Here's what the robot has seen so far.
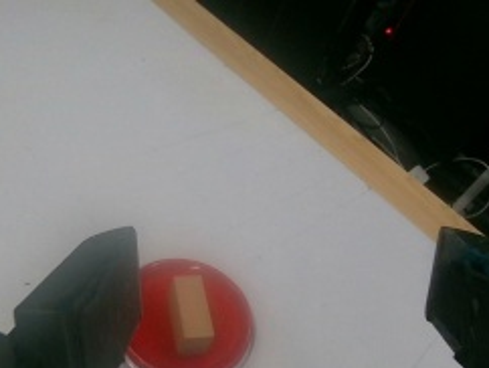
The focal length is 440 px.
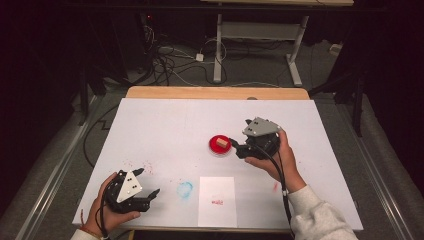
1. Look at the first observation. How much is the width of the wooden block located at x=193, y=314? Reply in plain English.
Close to 1.6 cm.
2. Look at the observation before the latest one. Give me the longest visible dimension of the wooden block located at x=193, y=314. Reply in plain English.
Roughly 3.8 cm.
